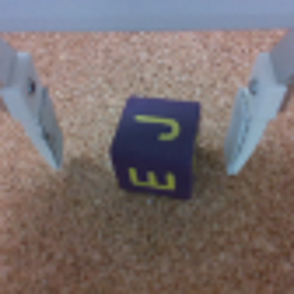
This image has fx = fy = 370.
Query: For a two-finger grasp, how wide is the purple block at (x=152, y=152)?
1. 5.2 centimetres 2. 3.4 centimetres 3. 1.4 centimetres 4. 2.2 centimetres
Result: 2. 3.4 centimetres
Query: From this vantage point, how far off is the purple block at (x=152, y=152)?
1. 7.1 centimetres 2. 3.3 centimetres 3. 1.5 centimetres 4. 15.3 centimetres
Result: 4. 15.3 centimetres
